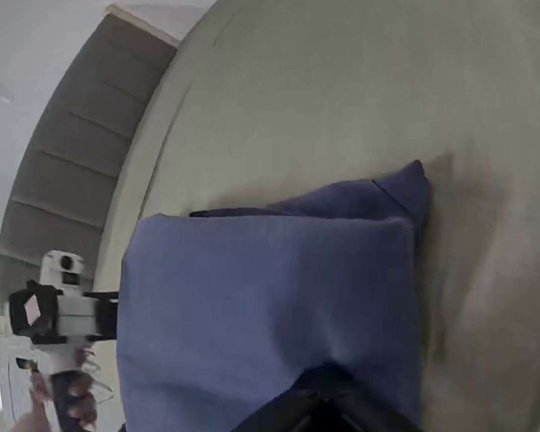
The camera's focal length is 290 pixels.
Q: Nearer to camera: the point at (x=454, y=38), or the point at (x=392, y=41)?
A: The point at (x=454, y=38)
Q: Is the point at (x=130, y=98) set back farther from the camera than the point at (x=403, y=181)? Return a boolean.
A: True
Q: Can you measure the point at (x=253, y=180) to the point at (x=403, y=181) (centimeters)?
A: 11.2 cm
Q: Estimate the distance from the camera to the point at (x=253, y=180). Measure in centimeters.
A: 19.5 cm
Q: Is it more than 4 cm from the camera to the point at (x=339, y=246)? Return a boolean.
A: True
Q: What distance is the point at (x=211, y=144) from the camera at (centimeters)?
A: 27.9 cm
